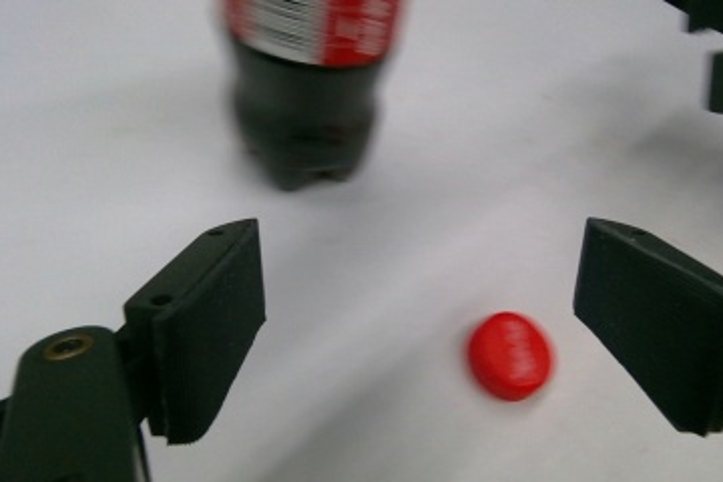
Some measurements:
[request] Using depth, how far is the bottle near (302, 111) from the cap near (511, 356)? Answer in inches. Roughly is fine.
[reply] ~5 in
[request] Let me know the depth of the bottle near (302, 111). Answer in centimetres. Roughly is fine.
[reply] It's about 16 cm away.
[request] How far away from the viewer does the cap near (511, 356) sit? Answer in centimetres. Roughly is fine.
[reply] Maybe 16 cm.
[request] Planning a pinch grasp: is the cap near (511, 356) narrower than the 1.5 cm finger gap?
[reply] no
